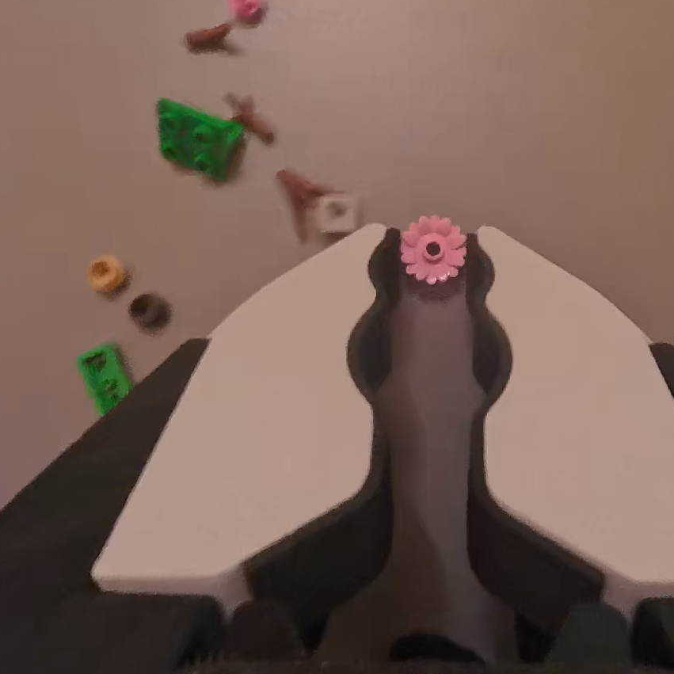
How far from the camera would you say the spot at <659, 668> is in centimetres? No need to be exact. Reply in plain English.
=> From the viewpoint of this photo, the spot at <659, 668> is 6 cm away.
Please identify which of the spot at <487, 342> and the spot at <282, 146> is nearest the camera. Reply in plain English.
=> Of the spot at <487, 342> and the spot at <282, 146>, the shallower in depth is the spot at <487, 342>.
The spot at <659, 24> vs the spot at <170, 486>: how much deeper into the scene is the first in centimetres? No need to be exact. Reply in plain English.
=> From the viewpoint, the spot at <659, 24> is farther than the spot at <170, 486> by approximately 6 cm.
What's the distance from my viewpoint to the spot at <439, 560> in centimetres? No need to be exact. Reply in plain English.
=> The depth of the spot at <439, 560> is 15 cm.
Find the distance between the spot at <531, 179> and the camera. I need it in centimetres. No need to be exact. Reply in plain English.
=> Judging by eye, the spot at <531, 179> is 14 cm from the camera.
what is distance between the spot at <531, 179> and the spot at <659, 668>
I need it in centimetres. No need to be exact. Reply in plain English.
=> Straight-line distance, the spot at <531, 179> to the spot at <659, 668>: 11 cm.
What is the true 3D distance from the spot at <487, 342> to the spot at <170, 486> in centimetres? No need to be exact. Reply in plain English.
=> distance from the spot at <487, 342> to the spot at <170, 486> is roughly 5 cm
